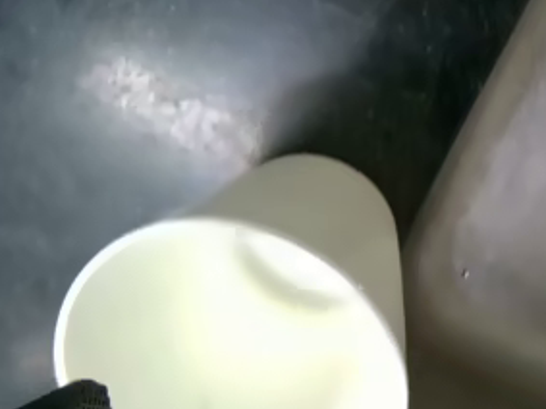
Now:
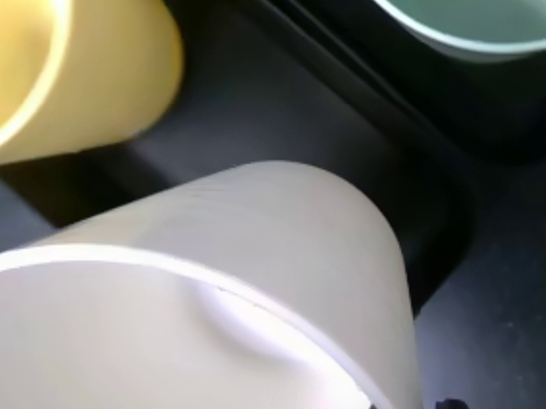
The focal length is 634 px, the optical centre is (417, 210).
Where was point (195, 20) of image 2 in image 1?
out of view
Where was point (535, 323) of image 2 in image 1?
out of view
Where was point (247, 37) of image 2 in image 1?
out of view
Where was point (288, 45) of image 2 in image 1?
out of view
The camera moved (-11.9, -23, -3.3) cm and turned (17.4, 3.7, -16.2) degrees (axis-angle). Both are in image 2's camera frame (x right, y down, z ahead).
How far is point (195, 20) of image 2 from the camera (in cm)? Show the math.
Match in image 1: out of view, so can't triangulate
Estimated depth ≈ 20.9 cm
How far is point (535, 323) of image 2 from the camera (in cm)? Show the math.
Match in image 1: out of view, so can't triangulate
Estimated depth ≈ 21.2 cm
